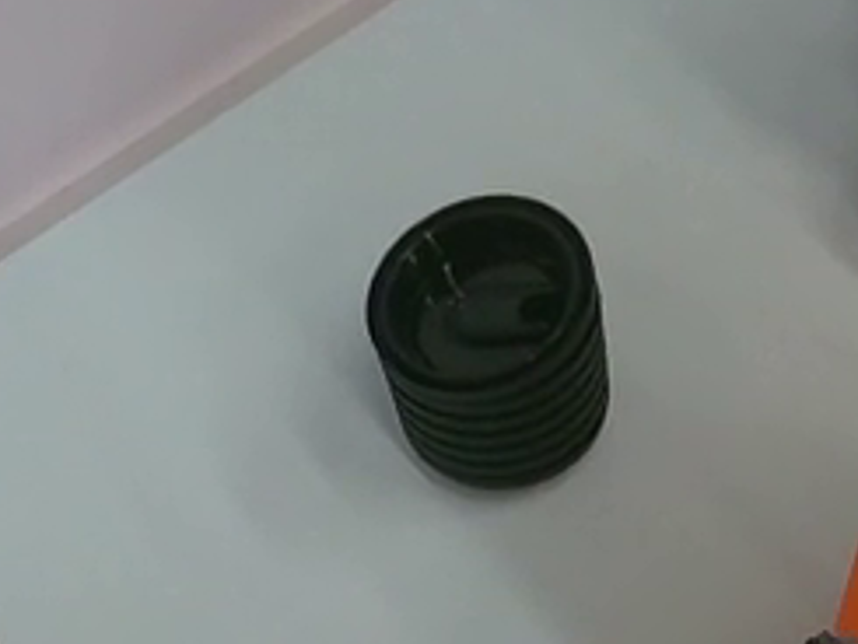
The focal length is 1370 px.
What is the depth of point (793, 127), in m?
0.644
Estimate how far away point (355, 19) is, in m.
0.733
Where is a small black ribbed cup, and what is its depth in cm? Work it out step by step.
Pixel: (481, 295)
Endpoints: (462, 205), (518, 483)
Size in pixels = √((518 − 462)² + (483 − 205)²) = 284 px
True size ≈ 11.4 cm
Distance from the camera = focal length × true size / size in pixels = 1370 × 11.4 / 284 = 55.0 cm
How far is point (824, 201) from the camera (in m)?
0.622
